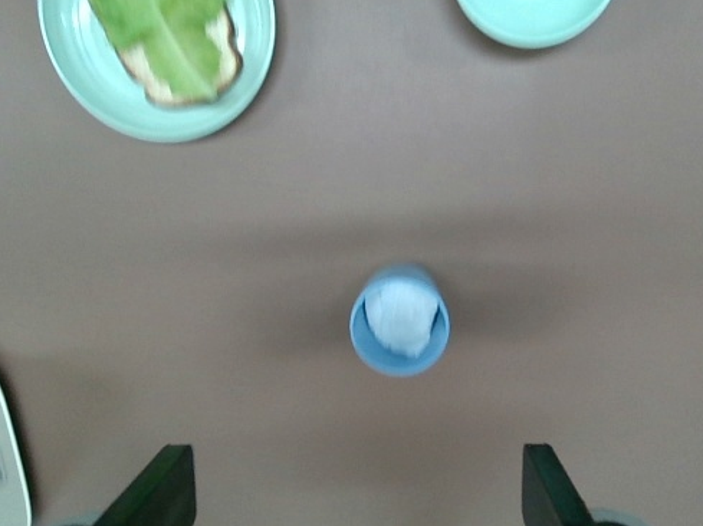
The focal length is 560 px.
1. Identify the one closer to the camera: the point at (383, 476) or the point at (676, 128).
point at (676, 128)
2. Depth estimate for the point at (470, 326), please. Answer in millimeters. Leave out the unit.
543
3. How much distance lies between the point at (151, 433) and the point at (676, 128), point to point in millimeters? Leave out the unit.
599
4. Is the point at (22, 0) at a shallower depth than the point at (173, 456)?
No.
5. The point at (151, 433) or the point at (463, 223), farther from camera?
point at (151, 433)
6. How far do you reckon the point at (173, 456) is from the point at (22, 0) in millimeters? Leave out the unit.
516
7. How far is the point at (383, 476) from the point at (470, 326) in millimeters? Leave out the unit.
190
